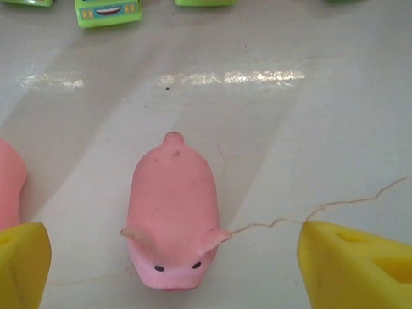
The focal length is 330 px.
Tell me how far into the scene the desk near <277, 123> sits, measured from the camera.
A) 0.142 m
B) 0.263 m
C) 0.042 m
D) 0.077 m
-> A)
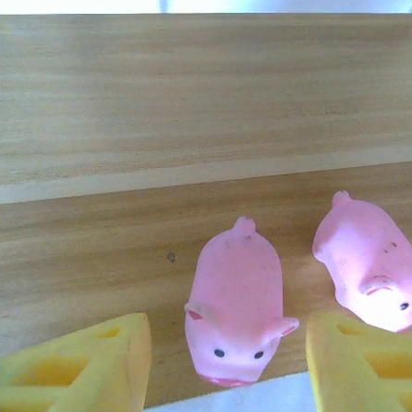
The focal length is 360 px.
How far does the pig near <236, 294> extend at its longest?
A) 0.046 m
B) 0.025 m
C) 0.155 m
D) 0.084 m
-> A)
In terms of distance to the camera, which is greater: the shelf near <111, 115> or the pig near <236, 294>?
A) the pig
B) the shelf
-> B)
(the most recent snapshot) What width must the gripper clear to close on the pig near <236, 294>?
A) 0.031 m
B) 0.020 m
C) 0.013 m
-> A)
